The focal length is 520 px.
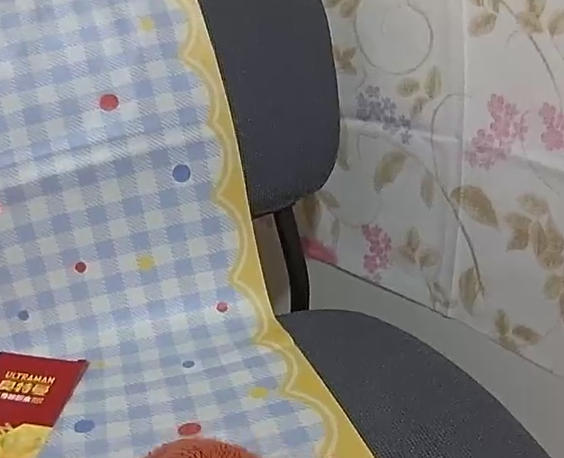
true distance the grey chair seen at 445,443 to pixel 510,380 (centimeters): 24
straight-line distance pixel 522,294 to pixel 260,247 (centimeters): 25
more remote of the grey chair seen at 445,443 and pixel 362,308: pixel 362,308
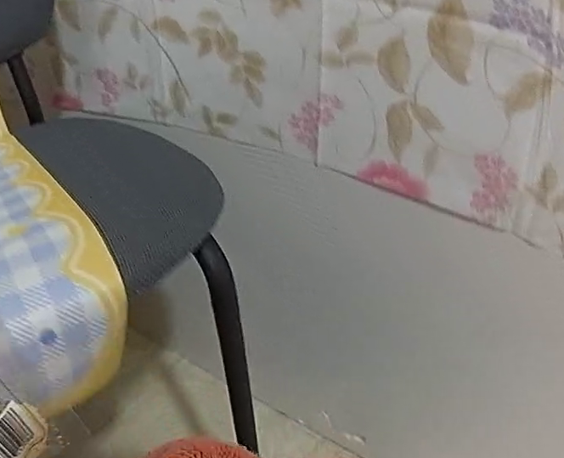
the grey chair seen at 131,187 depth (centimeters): 36
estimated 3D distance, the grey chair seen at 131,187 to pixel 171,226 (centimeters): 5
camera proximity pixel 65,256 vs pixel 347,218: pixel 65,256
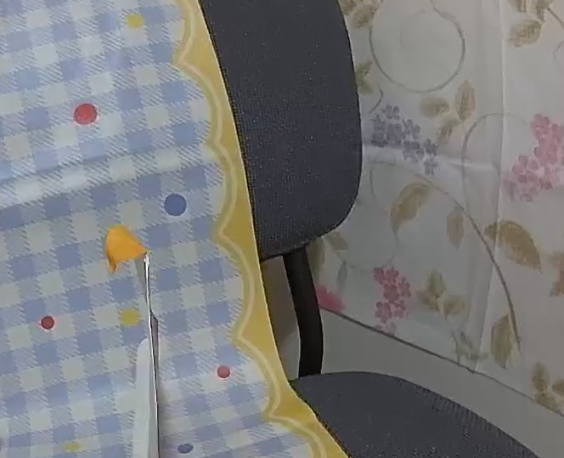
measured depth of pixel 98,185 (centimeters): 32
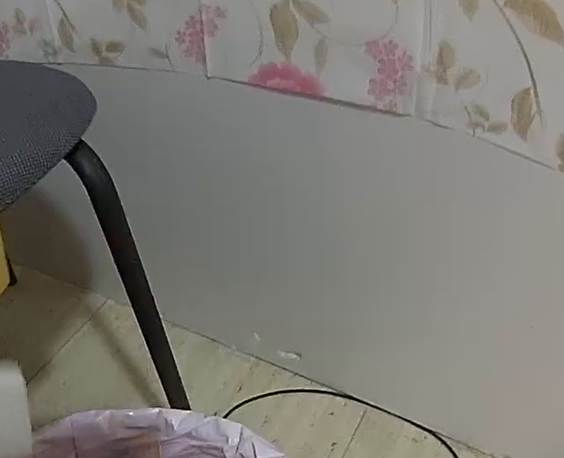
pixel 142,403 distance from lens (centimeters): 67
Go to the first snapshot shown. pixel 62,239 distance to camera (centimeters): 40
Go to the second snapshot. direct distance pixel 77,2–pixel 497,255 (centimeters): 59
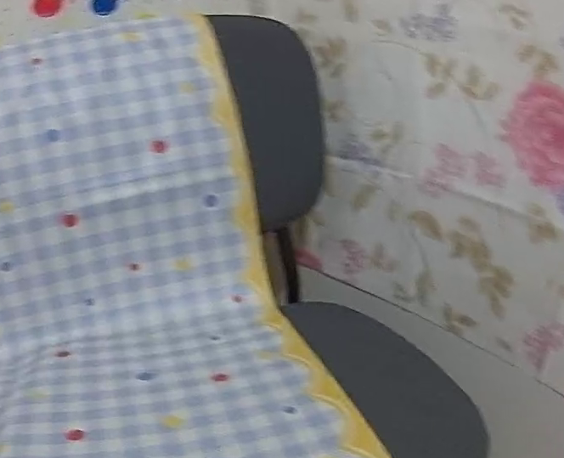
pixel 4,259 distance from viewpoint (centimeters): 52
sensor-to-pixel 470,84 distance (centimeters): 56
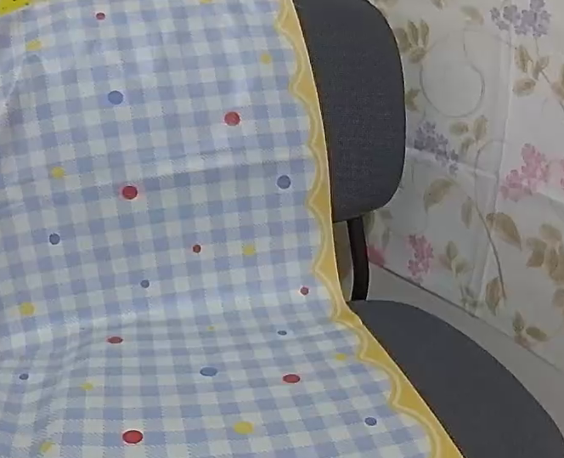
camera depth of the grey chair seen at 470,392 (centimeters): 41
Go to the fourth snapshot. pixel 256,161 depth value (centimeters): 57
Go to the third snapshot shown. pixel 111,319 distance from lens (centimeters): 33
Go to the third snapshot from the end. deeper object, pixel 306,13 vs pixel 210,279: pixel 210,279
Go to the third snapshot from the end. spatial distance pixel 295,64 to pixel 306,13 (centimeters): 5
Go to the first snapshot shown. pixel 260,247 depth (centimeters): 49
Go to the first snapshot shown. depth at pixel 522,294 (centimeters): 46
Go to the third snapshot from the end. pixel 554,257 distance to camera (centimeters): 47
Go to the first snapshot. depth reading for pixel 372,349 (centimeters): 39
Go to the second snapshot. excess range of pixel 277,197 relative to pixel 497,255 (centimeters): 13
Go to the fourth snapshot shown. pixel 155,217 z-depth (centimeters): 68
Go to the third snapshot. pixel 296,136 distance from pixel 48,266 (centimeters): 19
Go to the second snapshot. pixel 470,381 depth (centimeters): 55
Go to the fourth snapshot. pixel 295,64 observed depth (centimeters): 49
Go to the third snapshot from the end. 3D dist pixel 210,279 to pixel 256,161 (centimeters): 21
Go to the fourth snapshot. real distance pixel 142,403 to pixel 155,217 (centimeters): 26
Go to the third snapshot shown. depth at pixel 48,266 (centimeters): 31
